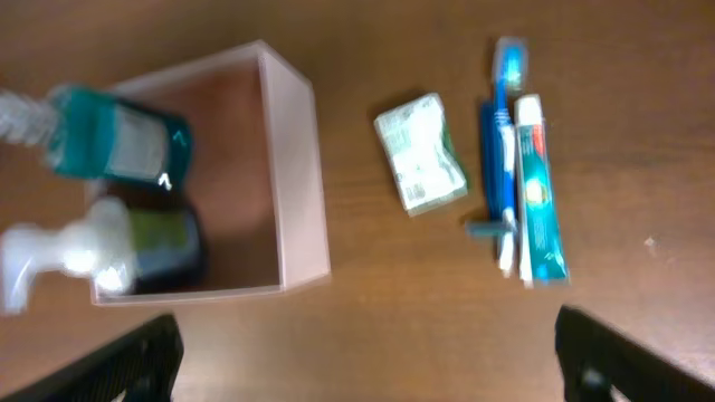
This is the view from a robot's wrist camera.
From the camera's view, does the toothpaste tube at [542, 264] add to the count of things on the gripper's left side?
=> no
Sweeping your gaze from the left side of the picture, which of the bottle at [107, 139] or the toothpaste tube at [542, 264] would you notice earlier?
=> the bottle
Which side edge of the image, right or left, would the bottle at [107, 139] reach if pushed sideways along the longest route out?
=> right
